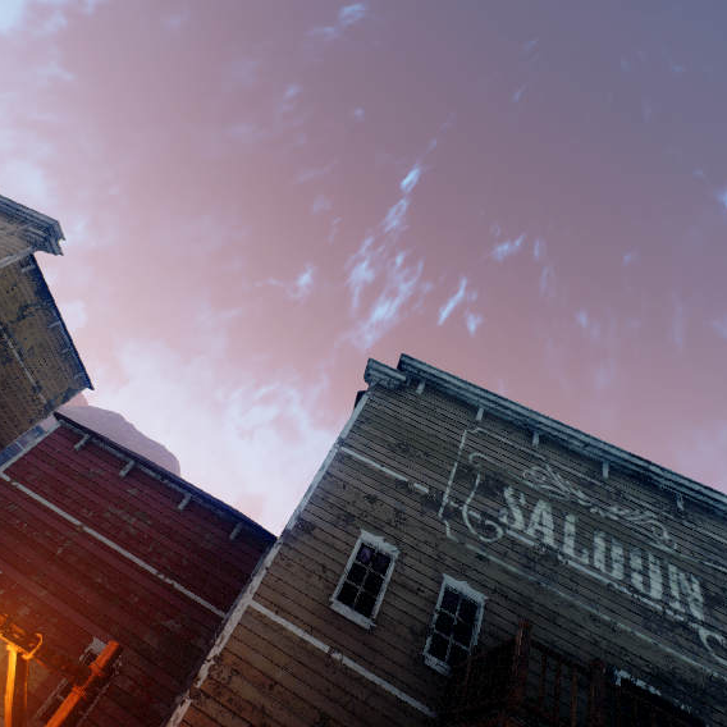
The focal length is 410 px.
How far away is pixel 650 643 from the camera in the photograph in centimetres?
905

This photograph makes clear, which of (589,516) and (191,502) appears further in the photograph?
(191,502)

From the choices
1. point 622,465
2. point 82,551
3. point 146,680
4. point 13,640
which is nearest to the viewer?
point 13,640

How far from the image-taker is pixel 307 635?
26.2ft

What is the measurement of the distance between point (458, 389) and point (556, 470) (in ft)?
11.2

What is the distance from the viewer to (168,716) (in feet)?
29.6

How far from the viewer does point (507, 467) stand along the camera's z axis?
11.4 meters

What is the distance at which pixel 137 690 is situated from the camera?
30.2 ft

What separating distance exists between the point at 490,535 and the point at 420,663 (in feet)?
10.5

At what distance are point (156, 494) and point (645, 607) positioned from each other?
1276 centimetres

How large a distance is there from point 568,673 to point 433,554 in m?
3.22

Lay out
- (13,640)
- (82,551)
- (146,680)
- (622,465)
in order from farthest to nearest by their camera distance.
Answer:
(622,465)
(82,551)
(146,680)
(13,640)

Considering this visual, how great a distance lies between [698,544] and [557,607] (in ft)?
15.5

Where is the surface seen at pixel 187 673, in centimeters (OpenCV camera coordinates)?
(-403, 711, 956)

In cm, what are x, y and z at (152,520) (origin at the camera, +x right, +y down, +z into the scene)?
(-593, 443, 1159)

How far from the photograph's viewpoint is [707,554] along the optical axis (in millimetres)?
10686

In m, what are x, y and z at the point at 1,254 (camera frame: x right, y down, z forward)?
(-13.56, -4.09, 14.94)

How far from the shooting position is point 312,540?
9175 mm

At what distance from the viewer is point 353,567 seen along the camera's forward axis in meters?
15.5

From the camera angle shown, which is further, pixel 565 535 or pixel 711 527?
pixel 711 527

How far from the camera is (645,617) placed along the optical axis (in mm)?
9356

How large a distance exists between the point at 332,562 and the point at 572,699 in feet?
15.9
